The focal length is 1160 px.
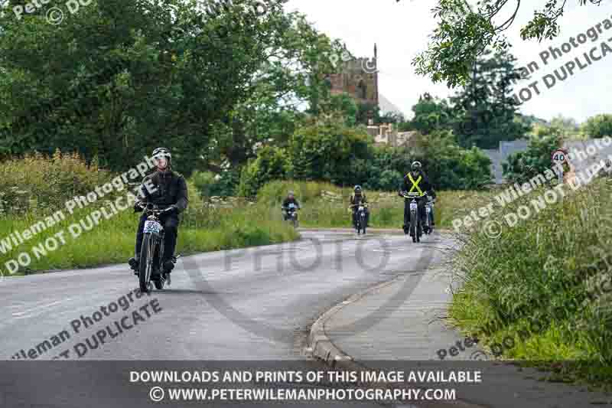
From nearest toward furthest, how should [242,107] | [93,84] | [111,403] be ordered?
[111,403]
[93,84]
[242,107]

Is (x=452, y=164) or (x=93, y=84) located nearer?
(x=93, y=84)

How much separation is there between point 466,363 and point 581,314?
42.6 inches

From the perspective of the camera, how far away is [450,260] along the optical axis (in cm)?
1290

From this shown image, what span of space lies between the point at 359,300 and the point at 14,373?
6740mm

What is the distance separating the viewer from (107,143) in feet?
124

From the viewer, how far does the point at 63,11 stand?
36.8 metres

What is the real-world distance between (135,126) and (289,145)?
3039 cm

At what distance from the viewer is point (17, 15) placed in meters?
37.6

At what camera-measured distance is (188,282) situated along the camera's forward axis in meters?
19.1

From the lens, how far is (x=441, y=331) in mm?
11867

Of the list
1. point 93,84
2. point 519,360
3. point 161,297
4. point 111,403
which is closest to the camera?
point 111,403

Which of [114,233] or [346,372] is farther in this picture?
[114,233]

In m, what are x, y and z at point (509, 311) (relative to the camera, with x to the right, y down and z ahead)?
(1.86, 0.98, 10.58)

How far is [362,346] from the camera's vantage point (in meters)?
10.7

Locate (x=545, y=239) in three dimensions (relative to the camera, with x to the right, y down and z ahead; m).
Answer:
(2.16, 0.32, 10.45)

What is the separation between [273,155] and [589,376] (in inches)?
2298

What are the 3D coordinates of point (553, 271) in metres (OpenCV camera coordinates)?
(2.10, 0.57, 9.86)

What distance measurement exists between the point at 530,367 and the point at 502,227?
8.70ft

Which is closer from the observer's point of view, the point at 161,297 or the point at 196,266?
the point at 161,297

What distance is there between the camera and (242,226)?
34.3 m

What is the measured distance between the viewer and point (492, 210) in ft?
40.9

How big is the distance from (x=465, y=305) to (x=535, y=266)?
6.60 feet
